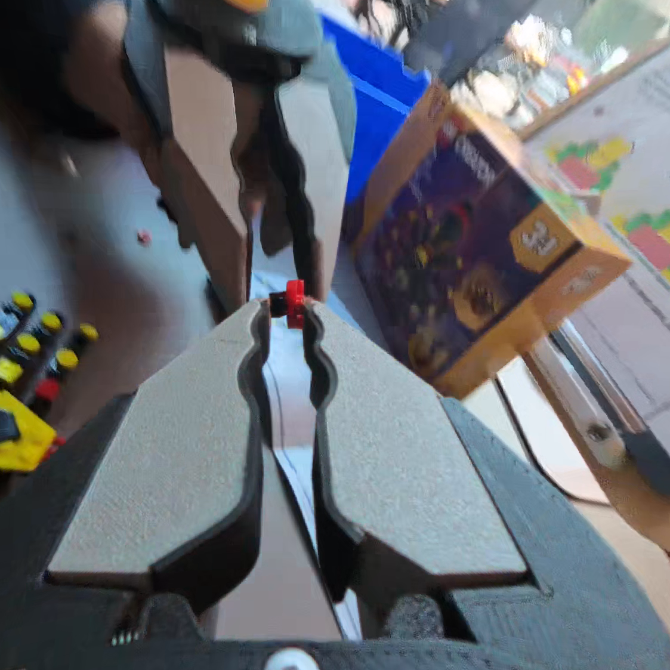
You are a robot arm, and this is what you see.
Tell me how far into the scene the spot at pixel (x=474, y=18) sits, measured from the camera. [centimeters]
Roughly 154.0 cm

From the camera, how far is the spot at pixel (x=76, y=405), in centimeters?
Roughly 20.2 cm

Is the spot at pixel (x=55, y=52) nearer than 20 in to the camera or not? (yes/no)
Yes

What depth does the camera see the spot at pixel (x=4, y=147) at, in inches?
Roughly 11.4 in

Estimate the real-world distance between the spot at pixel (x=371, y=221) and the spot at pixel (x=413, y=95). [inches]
Roughly 11.3 in

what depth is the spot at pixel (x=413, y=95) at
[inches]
Roughly 23.9 in

